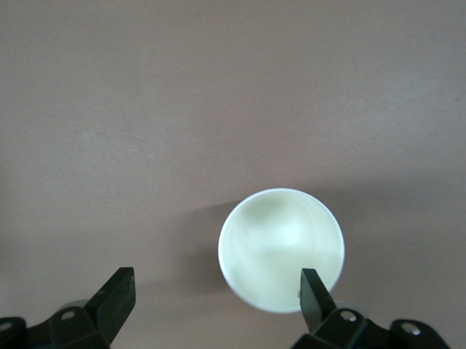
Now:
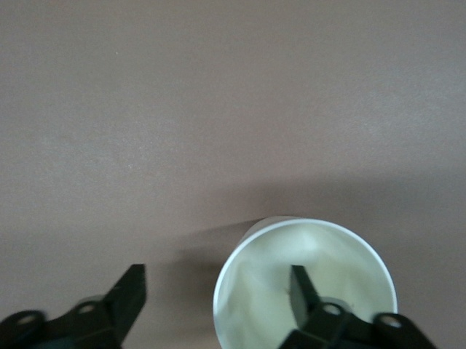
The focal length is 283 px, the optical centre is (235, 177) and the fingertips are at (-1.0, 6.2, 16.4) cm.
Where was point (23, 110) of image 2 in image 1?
[68, 112]
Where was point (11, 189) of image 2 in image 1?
[59, 174]
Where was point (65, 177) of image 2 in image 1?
[101, 165]
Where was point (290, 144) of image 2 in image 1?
[278, 139]
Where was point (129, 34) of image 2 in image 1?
[151, 52]
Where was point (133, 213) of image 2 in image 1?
[154, 193]
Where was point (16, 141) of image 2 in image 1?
[63, 137]
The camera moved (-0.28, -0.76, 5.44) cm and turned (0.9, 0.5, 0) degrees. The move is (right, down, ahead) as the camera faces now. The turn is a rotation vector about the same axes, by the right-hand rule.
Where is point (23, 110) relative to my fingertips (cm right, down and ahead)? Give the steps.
In image 1: (68, 112)
Lens distortion: small
With the camera's turn undone = (68, 112) rotated by (-0.9, -0.5, 0) degrees = (65, 116)
Parallax in x = 65 - 23 = 42 px
Pixels from centre = 65 - 235 = -170 px
Depth = (focal length * move right - pixels from centre * move ahead) / parallax = (283 * (-0.28) - (-170) * 5.44) / 42 = (-79.24 - (-924.8)) / 42 = 845.56 / 42 = 20.1 cm
Right of the camera ≈ -15.2 cm
Down from the camera ≈ -4.9 cm
From the fingertips = (right, down, depth) - fingertips = (-15.2, -4.9, 20.1) - (-1.0, 6.2, 16.4) = (-14.2, -11.1, 3.7) cm
Between the fingers? no
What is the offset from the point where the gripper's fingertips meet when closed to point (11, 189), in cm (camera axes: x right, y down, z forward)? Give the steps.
In image 1: (59, 174)
Lens distortion: small
With the camera's turn undone = (59, 174) rotated by (-0.9, -0.5, 0) degrees = (56, 178)
Parallax in x = 56 - 11 = 45 px
Pixels from centre = 56 - 235 = -179 px
Depth = (focal length * move right - pixels from centre * move ahead) / parallax = (283 * (-0.28) - (-179) * 5.44) / 45 = (-79.24 - (-973.76)) / 45 = 894.52 / 45 = 19.9 cm
Right of the camera ≈ -15.9 cm
Down from the camera ≈ 0.8 cm
From the fingertips = (right, down, depth) - fingertips = (-15.9, 0.8, 19.9) - (-1.0, 6.2, 16.4) = (-14.9, -5.4, 3.5) cm
Between the fingers? no
